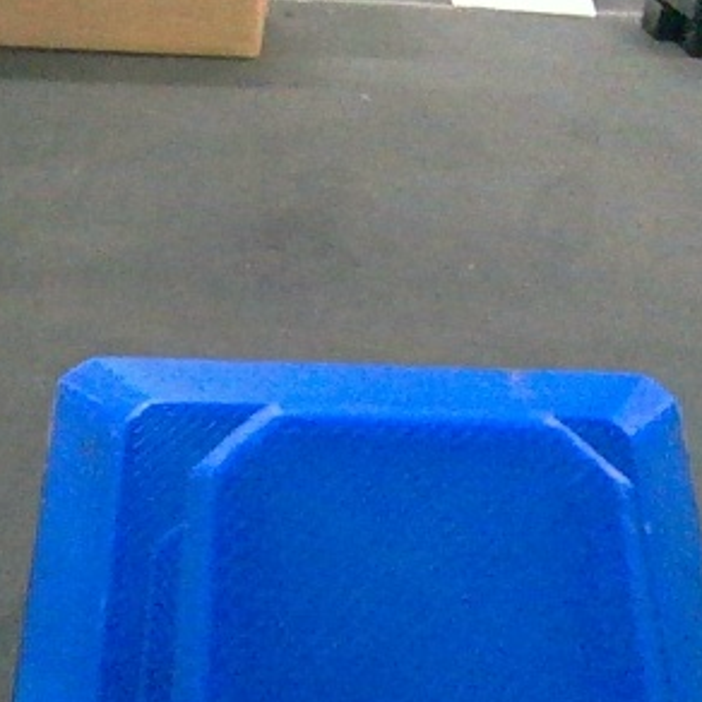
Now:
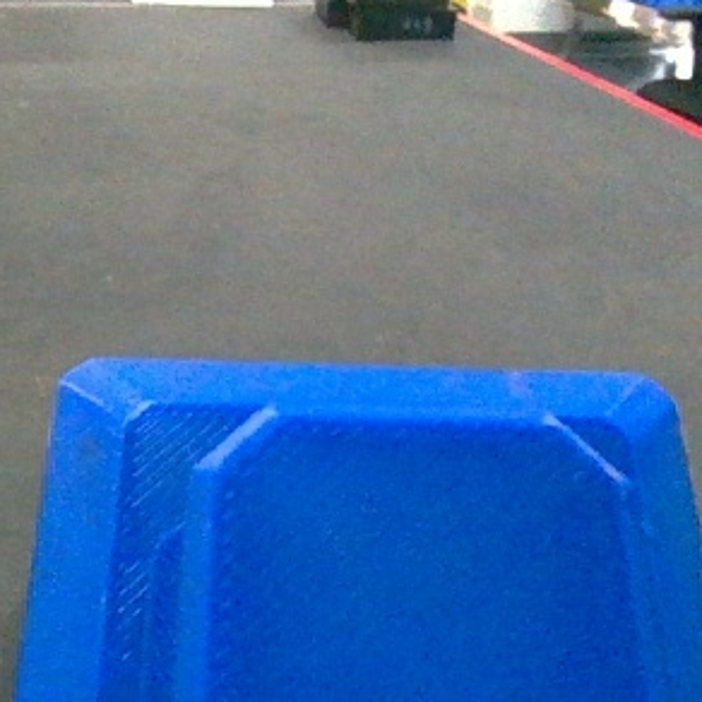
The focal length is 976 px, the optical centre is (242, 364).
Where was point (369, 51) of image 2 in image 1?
out of view
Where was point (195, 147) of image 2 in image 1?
[537, 150]
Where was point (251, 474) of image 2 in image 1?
moved
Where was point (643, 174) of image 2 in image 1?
out of view
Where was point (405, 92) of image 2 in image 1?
out of view
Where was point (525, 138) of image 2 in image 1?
out of view
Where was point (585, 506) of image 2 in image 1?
on the gripper
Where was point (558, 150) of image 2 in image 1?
out of view
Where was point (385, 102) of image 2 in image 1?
out of view
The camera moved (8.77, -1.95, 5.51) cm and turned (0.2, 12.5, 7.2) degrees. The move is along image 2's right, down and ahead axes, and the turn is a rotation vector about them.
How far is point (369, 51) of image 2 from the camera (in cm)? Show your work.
Match in image 1: out of view, so can't triangulate
Depth by eye ~ 121.2 cm
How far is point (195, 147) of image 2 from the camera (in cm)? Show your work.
Match in image 1: (537, 150)
Lens distortion: small
Without the rotation = (537, 150) rotated by (-0.2, -12.5, -7.2) degrees = (289, 141)
Shift in x = 289 - 195 = 94 px
Pixels from centre = 289 - 242 = 47 px
Depth = (focal length * move right - pixels from centre * move ahead) / shift = (976 * 8.77 - 47 * 5.51) / 94 = (8559.52 - 258.97) / 94 = 8300.55 / 94 = 88.3 cm
